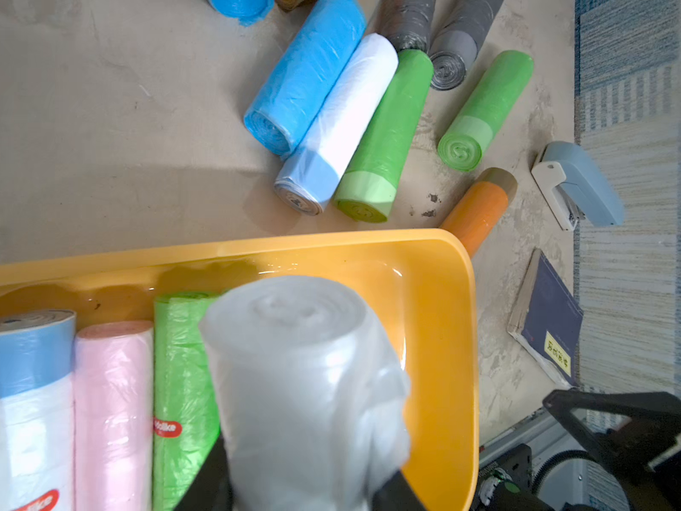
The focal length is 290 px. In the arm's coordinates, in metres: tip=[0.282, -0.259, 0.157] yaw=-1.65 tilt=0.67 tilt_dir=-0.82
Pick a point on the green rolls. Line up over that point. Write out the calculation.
Green rolls: pixel (178, 399)
Going straight down, the gripper lands at: (213, 319)
Offset right in the image ≈ -0.028 m
Offset up in the image ≈ -0.033 m
Image right, in the arm's axes = (cos(yaw), sin(yaw)) = (cos(-1.65), sin(-1.65)) = (-0.079, -0.997)
Image up, in the arm's axes = (-sin(yaw), cos(yaw)) = (0.997, -0.079)
Move = offset right * image right + offset up * image up = -0.028 * (-0.079, -0.997) + (-0.033) * (0.997, -0.079) = (-0.031, 0.031) m
New position = tip + move = (0.282, -0.259) + (-0.031, 0.031) = (0.251, -0.228) m
Length of the move = sqrt((-0.031)^2 + 0.031^2) = 0.044 m
Lined up before moving (within 0.02 m)? 0.044 >= 0.02, so no
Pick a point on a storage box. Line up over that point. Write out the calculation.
Storage box: pixel (448, 309)
Going straight down, the gripper lands at: (213, 319)
Offset right in the image ≈ 0.204 m
Offset up in the image ≈ -0.004 m
Image right, in the arm's axes = (cos(yaw), sin(yaw)) = (cos(-1.65), sin(-1.65)) = (-0.079, -0.997)
Image up, in the arm's axes = (-sin(yaw), cos(yaw)) = (0.997, -0.079)
Move = offset right * image right + offset up * image up = 0.204 * (-0.079, -0.997) + (-0.004) * (0.997, -0.079) = (-0.020, -0.203) m
New position = tip + move = (0.282, -0.259) + (-0.020, -0.203) = (0.262, -0.462) m
Length of the move = sqrt((-0.020)^2 + (-0.203)^2) = 0.204 m
Lined up before moving (within 0.02 m)? 0.204 >= 0.02, so no
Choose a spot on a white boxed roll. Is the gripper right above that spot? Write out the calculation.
White boxed roll: pixel (16, 420)
Going straight down, the gripper lands at: (213, 319)
Offset right in the image ≈ -0.099 m
Offset up in the image ≈ -0.025 m
Image right, in the arm's axes = (cos(yaw), sin(yaw)) = (cos(-1.65), sin(-1.65)) = (-0.079, -0.997)
Image up, in the arm's axes = (-sin(yaw), cos(yaw)) = (0.997, -0.079)
Move = offset right * image right + offset up * image up = -0.099 * (-0.079, -0.997) + (-0.025) * (0.997, -0.079) = (-0.017, 0.101) m
New position = tip + move = (0.282, -0.259) + (-0.017, 0.101) = (0.265, -0.158) m
Length of the move = sqrt((-0.017)^2 + 0.101^2) = 0.102 m
Lined up (within 0.02 m)? 0.102 >= 0.02, so no
